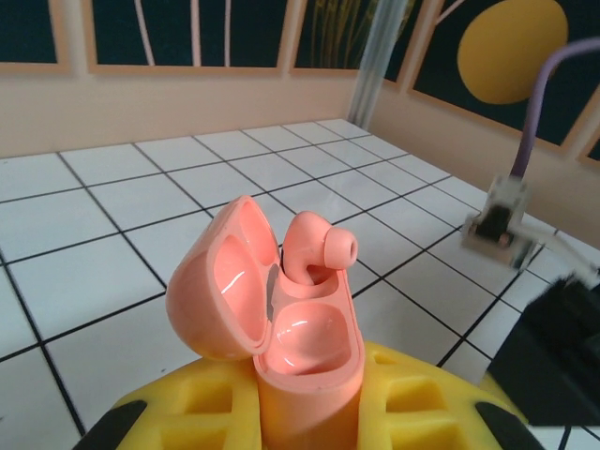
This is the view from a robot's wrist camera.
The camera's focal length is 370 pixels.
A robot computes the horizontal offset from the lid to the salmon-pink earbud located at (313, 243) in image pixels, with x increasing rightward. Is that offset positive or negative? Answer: Positive
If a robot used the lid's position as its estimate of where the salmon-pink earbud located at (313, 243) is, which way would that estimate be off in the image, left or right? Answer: Left
